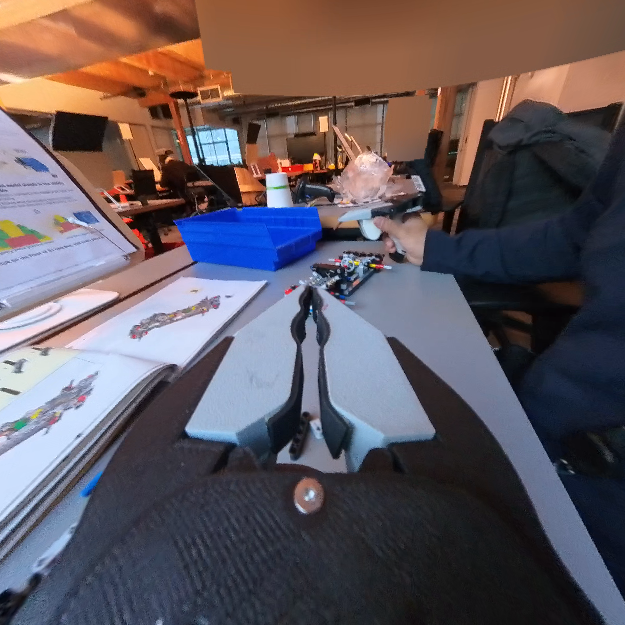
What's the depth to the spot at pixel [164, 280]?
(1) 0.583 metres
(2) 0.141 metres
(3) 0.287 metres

1

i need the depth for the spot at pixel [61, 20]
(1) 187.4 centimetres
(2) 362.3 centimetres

2

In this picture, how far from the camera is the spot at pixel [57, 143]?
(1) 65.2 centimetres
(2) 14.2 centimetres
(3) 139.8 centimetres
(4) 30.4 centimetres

3

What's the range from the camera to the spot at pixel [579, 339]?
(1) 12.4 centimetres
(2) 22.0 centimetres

2

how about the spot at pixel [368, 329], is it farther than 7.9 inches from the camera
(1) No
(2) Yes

1

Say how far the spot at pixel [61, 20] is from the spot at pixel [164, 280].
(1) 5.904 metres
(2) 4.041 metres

1

